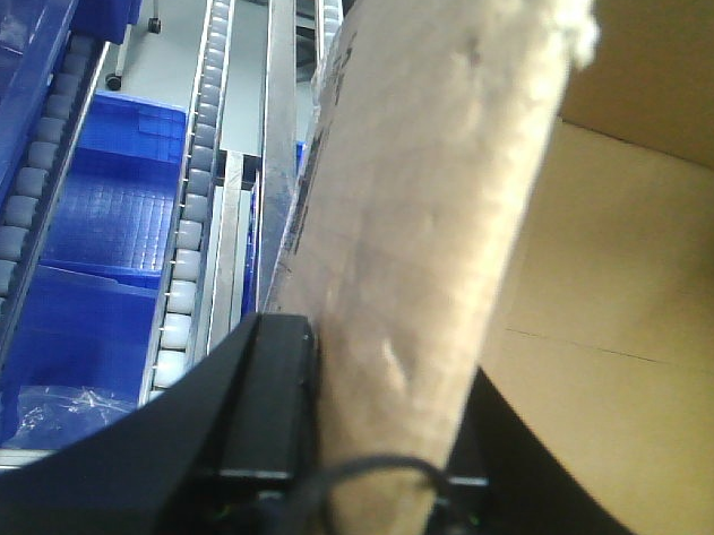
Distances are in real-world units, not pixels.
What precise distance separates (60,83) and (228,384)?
0.66 metres

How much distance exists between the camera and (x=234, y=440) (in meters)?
0.08

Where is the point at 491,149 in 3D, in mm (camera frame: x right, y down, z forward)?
(16, -14, 64)

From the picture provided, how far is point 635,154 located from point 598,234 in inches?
2.16

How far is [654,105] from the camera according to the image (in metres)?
0.30

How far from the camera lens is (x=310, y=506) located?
74 mm

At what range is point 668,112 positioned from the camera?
0.30 metres

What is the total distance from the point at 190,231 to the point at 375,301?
0.53 metres

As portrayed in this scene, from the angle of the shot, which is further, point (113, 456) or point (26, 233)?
point (26, 233)

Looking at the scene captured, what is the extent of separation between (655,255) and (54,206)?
20.72 inches

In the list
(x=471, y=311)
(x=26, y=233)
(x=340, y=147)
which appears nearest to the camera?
(x=471, y=311)

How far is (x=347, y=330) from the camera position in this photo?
89mm

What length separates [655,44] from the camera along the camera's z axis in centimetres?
23.6

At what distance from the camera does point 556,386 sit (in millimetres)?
342

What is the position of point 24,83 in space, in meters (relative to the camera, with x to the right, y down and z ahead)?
(-0.258, -0.143, 0.424)

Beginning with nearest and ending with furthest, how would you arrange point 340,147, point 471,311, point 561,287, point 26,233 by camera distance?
point 471,311
point 340,147
point 561,287
point 26,233

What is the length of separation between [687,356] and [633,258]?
0.07 m

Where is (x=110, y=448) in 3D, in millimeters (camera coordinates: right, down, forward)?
(-30, 22, 68)

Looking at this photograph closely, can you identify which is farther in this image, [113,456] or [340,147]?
[340,147]

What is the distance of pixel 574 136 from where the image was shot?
345mm

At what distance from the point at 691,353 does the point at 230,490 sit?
37.7cm

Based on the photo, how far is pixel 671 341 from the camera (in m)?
0.36

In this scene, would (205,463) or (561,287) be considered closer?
(205,463)
